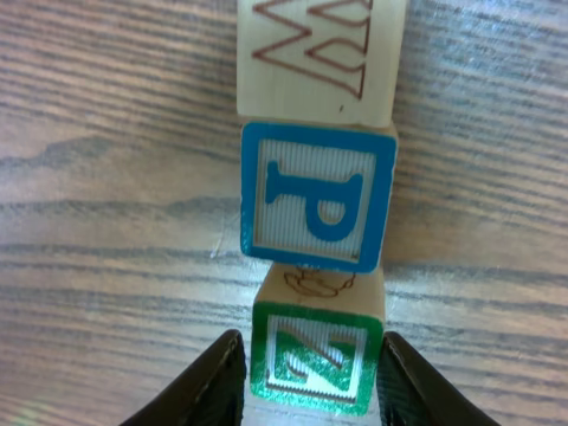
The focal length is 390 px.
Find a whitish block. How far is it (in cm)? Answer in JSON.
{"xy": [318, 45], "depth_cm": 6.7}
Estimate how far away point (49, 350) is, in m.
0.147
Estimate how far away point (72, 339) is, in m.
0.143
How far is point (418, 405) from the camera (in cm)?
6.3
